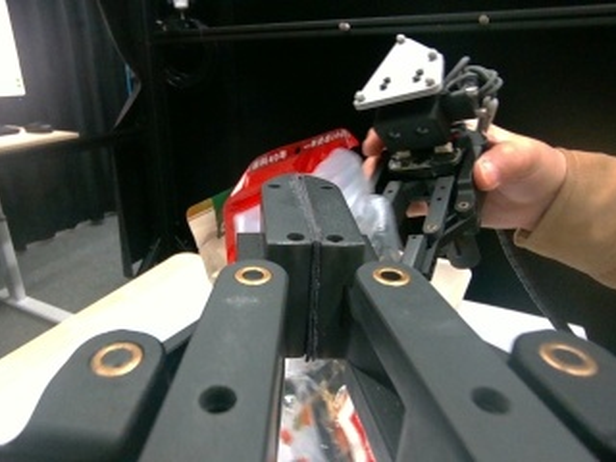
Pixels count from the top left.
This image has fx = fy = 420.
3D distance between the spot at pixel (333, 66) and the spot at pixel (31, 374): 0.99 m
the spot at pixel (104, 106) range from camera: 2.39 m
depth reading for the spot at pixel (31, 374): 0.40 m
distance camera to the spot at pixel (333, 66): 1.12 m
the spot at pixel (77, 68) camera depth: 2.19 m
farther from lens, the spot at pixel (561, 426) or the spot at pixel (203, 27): the spot at pixel (203, 27)
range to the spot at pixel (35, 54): 1.98 m
